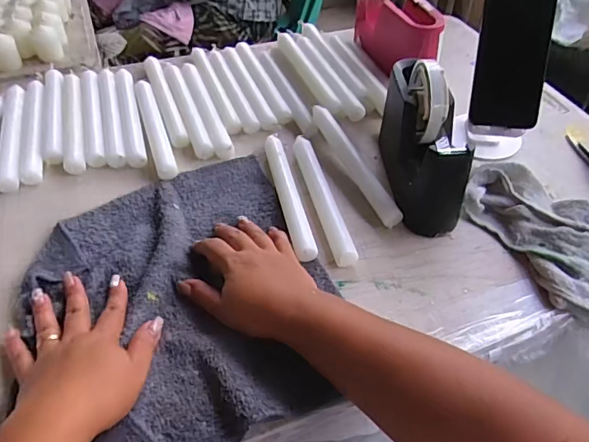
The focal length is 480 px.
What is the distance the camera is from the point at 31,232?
0.511m

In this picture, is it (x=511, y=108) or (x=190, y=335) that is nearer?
(x=190, y=335)

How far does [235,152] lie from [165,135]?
8.6 centimetres

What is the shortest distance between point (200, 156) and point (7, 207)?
210 mm

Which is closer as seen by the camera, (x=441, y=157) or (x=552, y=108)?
(x=441, y=157)

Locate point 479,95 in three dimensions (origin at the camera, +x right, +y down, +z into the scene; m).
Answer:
(0.213, -0.145, 0.551)

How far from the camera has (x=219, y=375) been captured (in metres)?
0.376

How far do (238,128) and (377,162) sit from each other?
182mm

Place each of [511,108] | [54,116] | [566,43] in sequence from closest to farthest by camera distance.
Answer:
1. [511,108]
2. [54,116]
3. [566,43]

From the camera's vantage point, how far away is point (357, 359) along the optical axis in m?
0.344

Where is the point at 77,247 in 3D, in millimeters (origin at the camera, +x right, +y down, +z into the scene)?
(-209, 26, 483)

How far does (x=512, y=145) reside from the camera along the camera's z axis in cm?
60.6

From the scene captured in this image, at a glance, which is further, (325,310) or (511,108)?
(511,108)

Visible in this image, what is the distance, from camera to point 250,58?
719 mm

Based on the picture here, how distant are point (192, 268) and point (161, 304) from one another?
4.5 centimetres

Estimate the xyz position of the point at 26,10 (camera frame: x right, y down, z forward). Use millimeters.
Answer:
(-396, -312, 751)

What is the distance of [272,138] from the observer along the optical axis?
0.594 meters

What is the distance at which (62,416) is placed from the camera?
31.9 centimetres

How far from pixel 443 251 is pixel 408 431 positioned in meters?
0.213

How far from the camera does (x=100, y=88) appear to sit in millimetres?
666

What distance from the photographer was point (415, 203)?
48.7 centimetres

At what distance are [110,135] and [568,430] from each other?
1.793ft

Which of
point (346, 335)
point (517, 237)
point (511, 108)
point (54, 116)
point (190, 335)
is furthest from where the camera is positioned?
point (54, 116)
